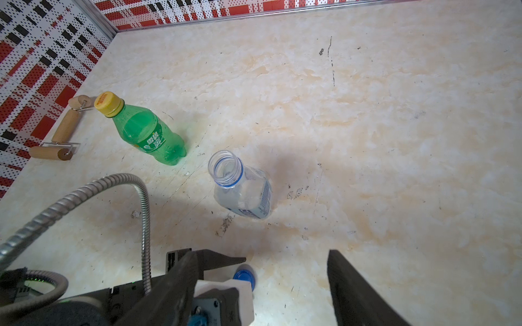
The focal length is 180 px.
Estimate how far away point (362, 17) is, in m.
0.449
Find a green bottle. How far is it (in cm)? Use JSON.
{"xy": [142, 129], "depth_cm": 29.1}
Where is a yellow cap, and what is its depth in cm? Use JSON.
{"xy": [107, 103], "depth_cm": 25.0}
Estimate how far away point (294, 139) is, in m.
0.352
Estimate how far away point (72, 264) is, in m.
0.340
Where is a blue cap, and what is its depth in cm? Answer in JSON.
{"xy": [243, 274], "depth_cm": 27.0}
